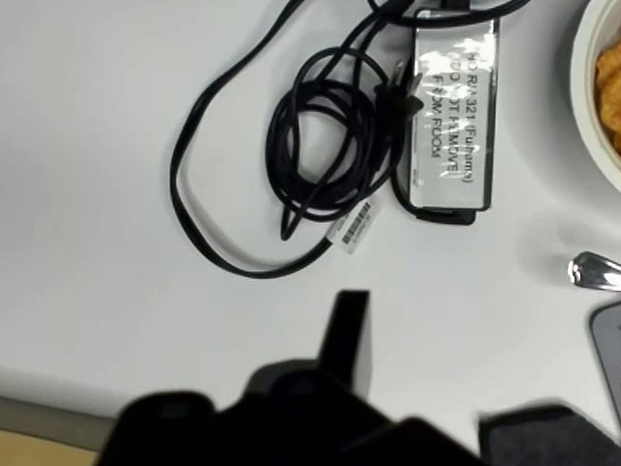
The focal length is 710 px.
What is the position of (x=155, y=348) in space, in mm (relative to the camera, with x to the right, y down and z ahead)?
(-91, 69, 446)

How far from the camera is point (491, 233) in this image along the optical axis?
1.348 feet

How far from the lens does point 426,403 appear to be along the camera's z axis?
42.5 cm

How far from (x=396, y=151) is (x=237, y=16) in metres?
0.12

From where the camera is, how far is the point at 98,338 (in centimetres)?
45.0

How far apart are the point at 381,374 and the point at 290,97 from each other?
171 mm

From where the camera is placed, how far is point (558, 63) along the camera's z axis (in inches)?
15.61

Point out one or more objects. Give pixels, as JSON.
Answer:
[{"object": "thin black cable", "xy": [360, 121]}]

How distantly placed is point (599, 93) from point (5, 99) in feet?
1.11

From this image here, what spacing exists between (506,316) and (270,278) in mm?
141

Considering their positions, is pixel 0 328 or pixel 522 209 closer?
pixel 522 209

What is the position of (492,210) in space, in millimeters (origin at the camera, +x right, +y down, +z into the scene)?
(107, -13, 410)

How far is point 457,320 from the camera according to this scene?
418mm

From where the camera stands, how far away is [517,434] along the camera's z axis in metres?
0.41

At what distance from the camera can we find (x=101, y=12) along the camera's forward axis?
43.2cm

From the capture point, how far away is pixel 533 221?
407mm
